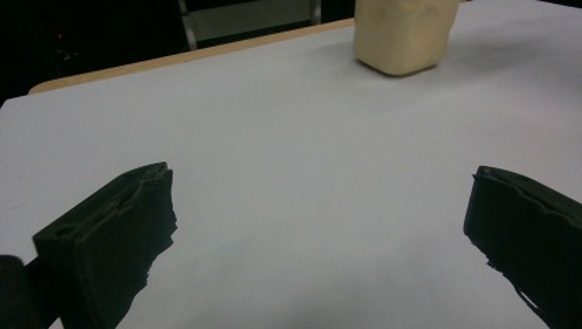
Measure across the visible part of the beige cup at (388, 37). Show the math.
Real span ~ 9.7 cm
Edge pixels: (354, 37), (448, 37)
Span in the image = 448 - 354 = 94 px
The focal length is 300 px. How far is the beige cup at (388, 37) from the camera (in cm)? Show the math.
Distance from the camera = focal length * real span / span in the image = 300 * 9.7 / 94 = 31.0 cm
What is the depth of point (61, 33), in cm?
144.5
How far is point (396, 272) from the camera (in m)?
0.155
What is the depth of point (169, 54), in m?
1.563
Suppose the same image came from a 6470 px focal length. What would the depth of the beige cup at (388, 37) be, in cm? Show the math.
Distance from the camera = focal length * real span / span in the image = 6470 * 9.7 / 94 = 667.6 cm
